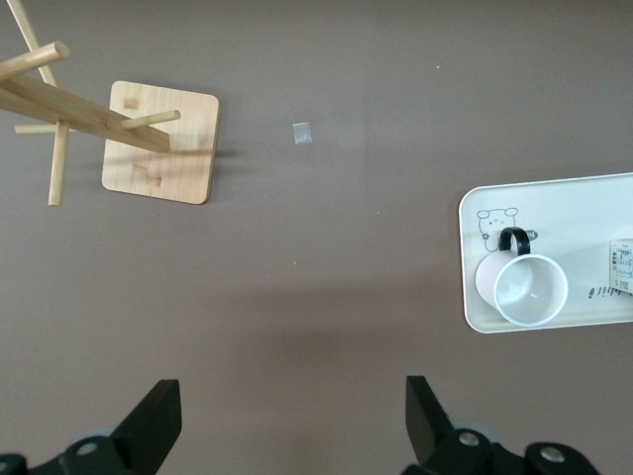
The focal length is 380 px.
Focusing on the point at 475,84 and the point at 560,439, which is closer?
the point at 475,84

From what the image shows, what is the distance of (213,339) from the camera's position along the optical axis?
0.596m

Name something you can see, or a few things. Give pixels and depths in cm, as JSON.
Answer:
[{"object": "tray", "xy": [474, 297], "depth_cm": 57.4}]

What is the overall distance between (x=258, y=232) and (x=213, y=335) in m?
0.178

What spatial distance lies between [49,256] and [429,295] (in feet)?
1.937

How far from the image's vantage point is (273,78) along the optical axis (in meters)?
0.556

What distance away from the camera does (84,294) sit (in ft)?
1.958

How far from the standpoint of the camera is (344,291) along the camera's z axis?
582 millimetres

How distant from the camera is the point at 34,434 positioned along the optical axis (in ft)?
2.038

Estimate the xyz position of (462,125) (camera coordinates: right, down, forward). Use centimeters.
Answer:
(20.7, -16.9, 55.3)

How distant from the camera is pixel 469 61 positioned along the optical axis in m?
0.545

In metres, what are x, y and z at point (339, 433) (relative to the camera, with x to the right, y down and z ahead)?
(0.032, 0.304, 0.604)

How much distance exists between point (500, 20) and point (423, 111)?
6.48 inches

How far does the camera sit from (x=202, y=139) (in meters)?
0.560

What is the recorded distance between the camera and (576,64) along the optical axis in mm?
540

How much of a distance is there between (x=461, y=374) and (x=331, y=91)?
18.47 inches

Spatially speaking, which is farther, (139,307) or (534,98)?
(139,307)
